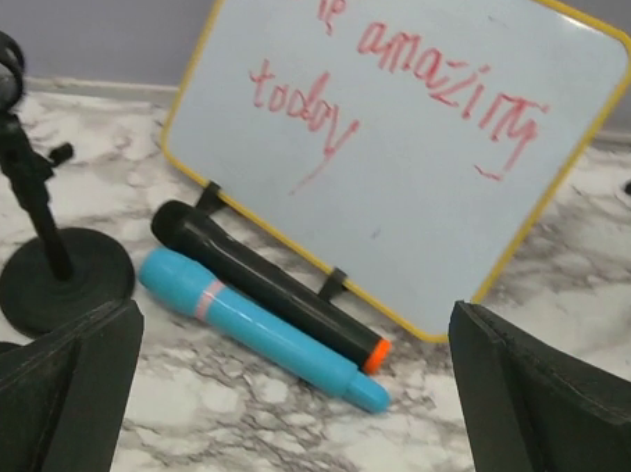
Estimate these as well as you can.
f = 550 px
Euclidean distance to the gripper's fingertips: which is larger, that of the black round-based mic holder seen at (66,274) or that of the blue microphone seen at (260,331)? Name the object.
The black round-based mic holder.
Imagine someone sliding the whiteboard seen at (412,131) over to the black round-based mic holder seen at (66,274). Right or left, in the image?
Left.
From the camera's view, to reach the whiteboard seen at (412,131), which way must the black microphone seen at (266,286) travel horizontally?
Right.
In the image, to move the whiteboard seen at (412,131) to the blue microphone seen at (260,331), is the direction down or up?
Down.
